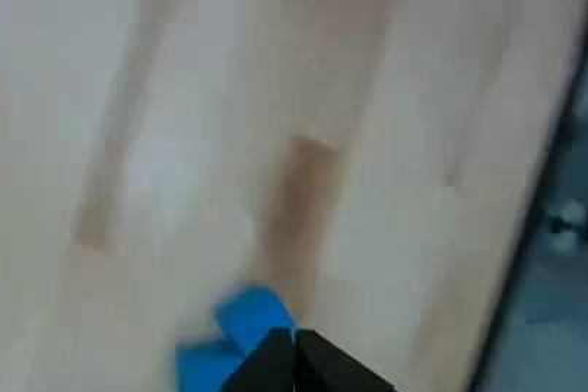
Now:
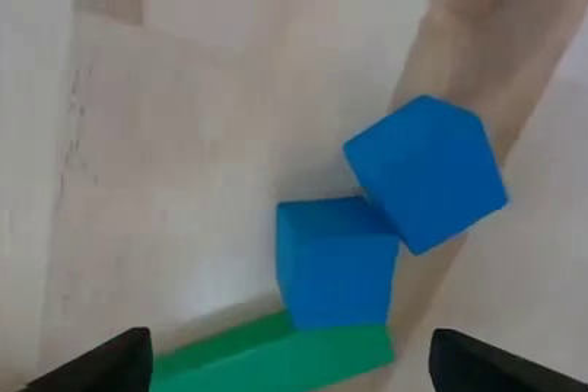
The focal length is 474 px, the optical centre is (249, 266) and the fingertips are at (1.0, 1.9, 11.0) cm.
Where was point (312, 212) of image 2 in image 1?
[198, 351]
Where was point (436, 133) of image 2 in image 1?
[260, 306]
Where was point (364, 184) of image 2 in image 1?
[227, 334]
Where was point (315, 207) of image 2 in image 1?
[200, 350]
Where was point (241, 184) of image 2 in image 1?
[153, 337]
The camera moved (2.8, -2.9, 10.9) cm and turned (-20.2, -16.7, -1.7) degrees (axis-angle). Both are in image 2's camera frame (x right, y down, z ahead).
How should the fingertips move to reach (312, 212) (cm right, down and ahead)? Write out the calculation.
In image 1: (198, 351)
Lens distortion: small
Corrected for the turn = (198, 351) rotated by (20.2, 16.7, 1.7) degrees = (339, 181)
Disparity in y = 181 - 212 = -31 px
Pixels from centre = 181 - 266 = -85 px
Depth = (focal length * move down - pixels from centre * move ahead) / disparity = (474 * (-2.9) - (-85) * 10.9) / (-31) = (-1374.6 - (-926.5)) / (-31) = -448.1 / (-31) = 14.5 cm
Right of the camera = (x - centre x) * depth / focal length = (312 - 249) * 14.5 / 474 = 1.9 cm
Down from the camera = (y - centre y) * depth / focal length = (212 - 266) * 14.5 / 474 = -1.7 cm
Offset = (right, down, depth) - fingertips = (1.9, -1.7, 14.5) - (1.0, 1.9, 11.0) = (0.9, -3.6, 3.5) cm
Is that point where the fingertips would close? no
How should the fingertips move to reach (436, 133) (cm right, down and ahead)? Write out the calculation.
In image 1: (260, 306)
Lens distortion: small, but the shift is too small to rely on once the turn is undone
Depth by eye ~ 12.1 cm
Right of the camera = (x - centre x) * depth / focal length = (436 - 249) * 12.1 / 474 = 4.8 cm
Down from the camera = (y - centre y) * depth / focal length = (133 - 266) * 12.1 / 474 = -3.4 cm
Offset = (right, down, depth) - fingertips = (4.8, -3.4, 12.1) - (1.0, 1.9, 11.0) = (3.8, -5.3, 1.1) cm
Is that point where the fingertips would close? no
